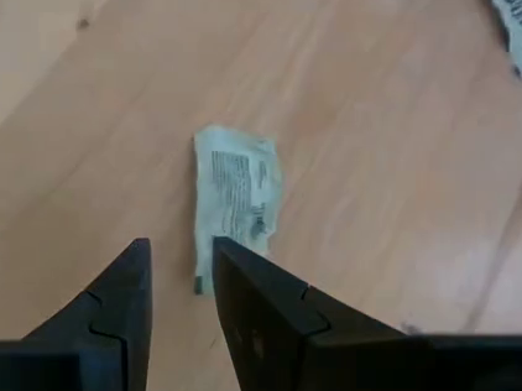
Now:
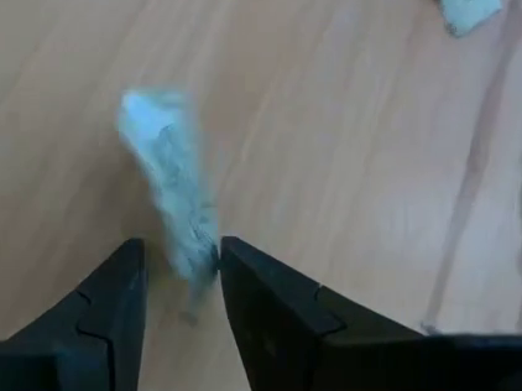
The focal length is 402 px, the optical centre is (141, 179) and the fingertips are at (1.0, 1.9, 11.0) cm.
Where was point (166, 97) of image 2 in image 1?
[245, 132]
